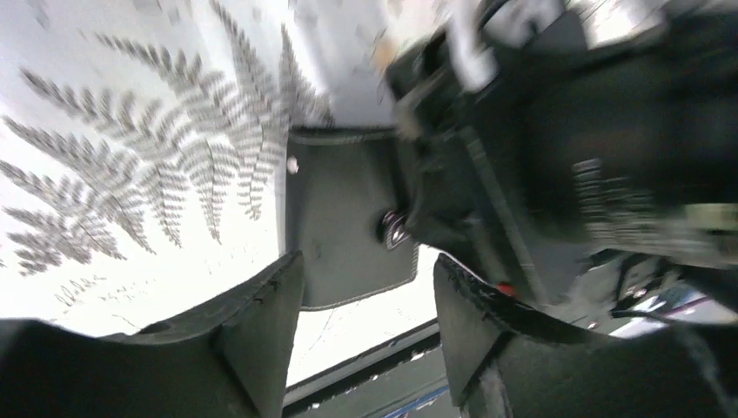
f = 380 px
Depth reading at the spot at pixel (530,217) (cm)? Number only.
10.6
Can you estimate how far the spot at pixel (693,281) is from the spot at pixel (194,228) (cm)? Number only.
45.6
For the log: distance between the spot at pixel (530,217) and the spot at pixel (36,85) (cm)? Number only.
17.9
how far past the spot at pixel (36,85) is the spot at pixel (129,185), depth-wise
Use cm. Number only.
2.8
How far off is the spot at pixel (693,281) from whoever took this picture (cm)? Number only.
37.2
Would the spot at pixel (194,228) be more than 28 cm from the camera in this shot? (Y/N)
N
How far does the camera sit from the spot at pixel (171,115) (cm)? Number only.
15.9
